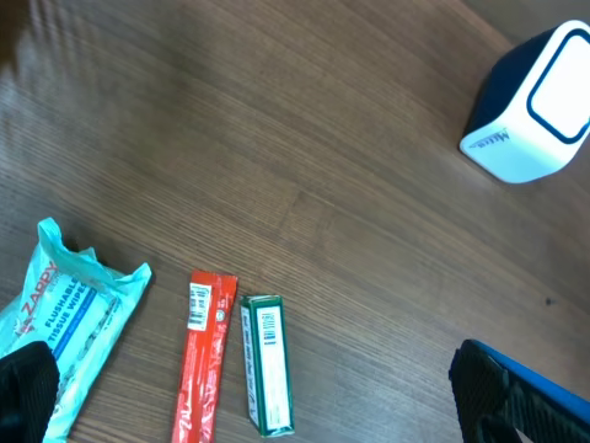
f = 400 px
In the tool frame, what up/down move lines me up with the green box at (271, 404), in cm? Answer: You'd move 16 cm down.
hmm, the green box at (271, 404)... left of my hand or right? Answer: I'm going with right.
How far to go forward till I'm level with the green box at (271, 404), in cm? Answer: Roughly 12 cm.
